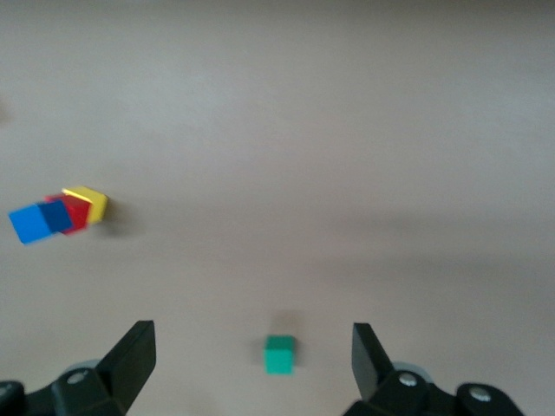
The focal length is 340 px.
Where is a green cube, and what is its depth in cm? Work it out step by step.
Pixel: (280, 346)
Opposite edges: (264, 354), (293, 355)
Size in pixels = √((293 − 264)² + (355 − 354)²) = 29 px
True size ≈ 5.0 cm
Depth = focal length × true size / size in pixels = 340 × 5.0 / 29 = 58.6 cm
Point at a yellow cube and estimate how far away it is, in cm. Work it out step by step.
Pixel: (99, 199)
Opposite edges: (78, 186), (103, 216)
Size in pixels = √((103 − 78)² + (216 − 186)²) = 39 px
True size ≈ 7.0 cm
Depth = focal length × true size / size in pixels = 340 × 7.0 / 39 = 61.0 cm
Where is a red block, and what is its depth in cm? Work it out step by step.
Pixel: (78, 208)
Opposite edges: (63, 194), (82, 229)
Size in pixels = √((82 − 63)² + (229 − 194)²) = 40 px
True size ≈ 6.5 cm
Depth = focal length × true size / size in pixels = 340 × 6.5 / 40 = 55.2 cm
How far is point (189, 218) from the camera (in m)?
0.610
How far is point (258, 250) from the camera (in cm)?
61.0
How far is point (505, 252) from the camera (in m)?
0.575
